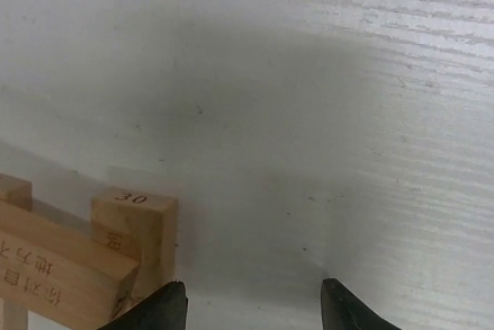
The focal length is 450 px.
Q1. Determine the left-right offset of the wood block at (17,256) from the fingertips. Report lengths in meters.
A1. 0.070 to the left

